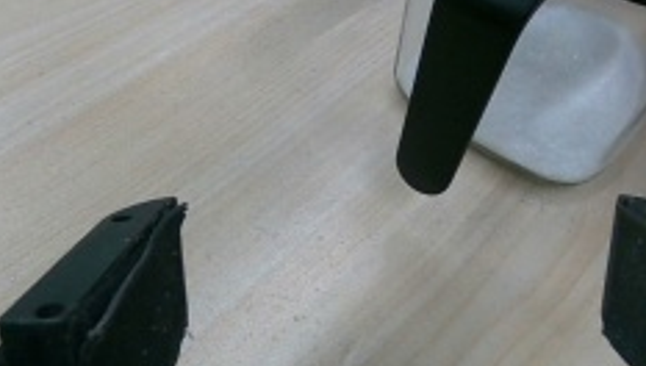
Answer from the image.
Where along the depth axis is the jar located at (569,65), counting from the camera (m)? A rough figure will do. Use a full sentence. -> By my estimate, the jar located at (569,65) is 0.14 meters from the camera.
Are the camera and the spot at pixel (583,123) more than 0.25 meters apart? Write 1 for yes and 0 for no. -> 0
Range to the spot at pixel (115,54) (m)? A rough figure will do. Use a full sentence. -> From where the picture was taken, the spot at pixel (115,54) is about 0.20 meters away.
How far does the spot at pixel (248,203) lie from the point of view of this shot (m)? A rough figure will do. Use a full sentence. -> The depth of the spot at pixel (248,203) is 0.17 meters.
Is the gap between the camera and the spot at pixel (248,275) smaller than 0.2 meters? Write 1 for yes and 0 for no. -> 1
